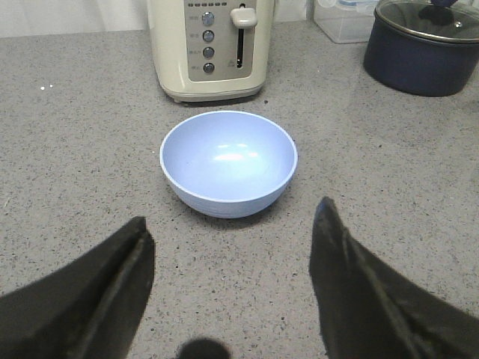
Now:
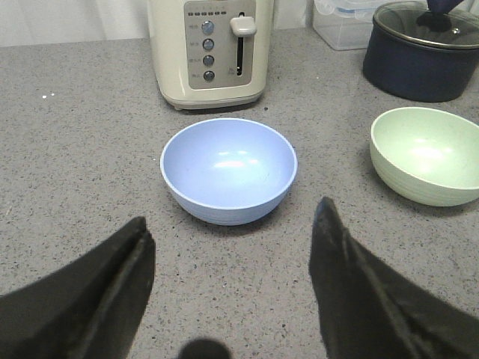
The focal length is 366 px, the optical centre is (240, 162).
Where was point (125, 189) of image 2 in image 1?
[124, 181]
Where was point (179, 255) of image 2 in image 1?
[178, 247]
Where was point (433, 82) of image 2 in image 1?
[434, 76]
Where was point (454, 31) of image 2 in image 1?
[456, 24]
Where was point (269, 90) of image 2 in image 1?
[269, 83]
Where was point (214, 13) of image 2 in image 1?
[214, 4]
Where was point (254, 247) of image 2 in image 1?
[254, 240]
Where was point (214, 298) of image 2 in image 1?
[213, 291]
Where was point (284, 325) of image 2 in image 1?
[283, 318]
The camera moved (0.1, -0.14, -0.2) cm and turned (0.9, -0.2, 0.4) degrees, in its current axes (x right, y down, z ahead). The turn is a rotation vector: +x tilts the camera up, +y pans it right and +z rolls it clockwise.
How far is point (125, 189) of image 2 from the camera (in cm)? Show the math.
Match in image 1: (124, 181)
Lens distortion: small
Corrected for the turn = (124, 181) rotated by (-0.9, 0.2, -0.4) degrees = (125, 188)
Disparity in y = 188 − 189 = -1 px, too small to triangulate
Depth by eye ≈ 39.8 cm
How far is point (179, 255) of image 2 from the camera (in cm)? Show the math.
Match in image 1: (178, 247)
Lens distortion: small
Corrected for the turn = (178, 247) rotated by (-0.9, 0.2, -0.4) degrees = (180, 253)
Disparity in y = 253 − 255 = -2 px, too small to triangulate
Depth by eye ≈ 33.9 cm
